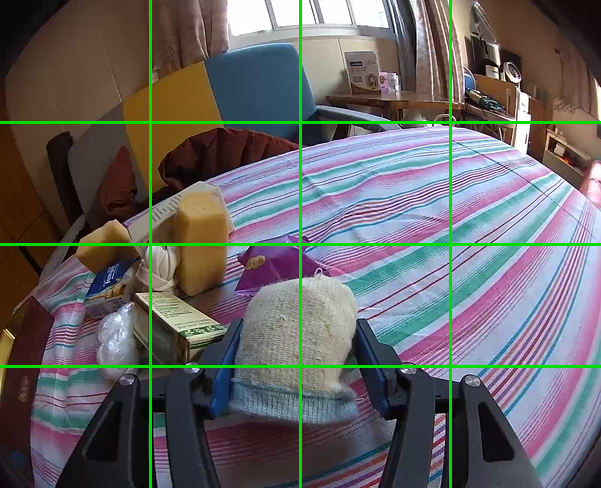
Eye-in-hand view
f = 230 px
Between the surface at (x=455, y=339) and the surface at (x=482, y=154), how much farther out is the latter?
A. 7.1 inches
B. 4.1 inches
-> A
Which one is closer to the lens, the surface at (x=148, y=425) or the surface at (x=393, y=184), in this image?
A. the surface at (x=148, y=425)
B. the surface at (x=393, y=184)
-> A
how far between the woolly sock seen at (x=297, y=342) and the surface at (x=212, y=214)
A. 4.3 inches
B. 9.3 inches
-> A
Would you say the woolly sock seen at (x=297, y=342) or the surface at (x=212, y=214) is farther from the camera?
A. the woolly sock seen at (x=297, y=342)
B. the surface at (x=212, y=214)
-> B
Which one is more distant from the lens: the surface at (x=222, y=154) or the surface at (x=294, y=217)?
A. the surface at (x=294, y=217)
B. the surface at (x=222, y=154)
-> B
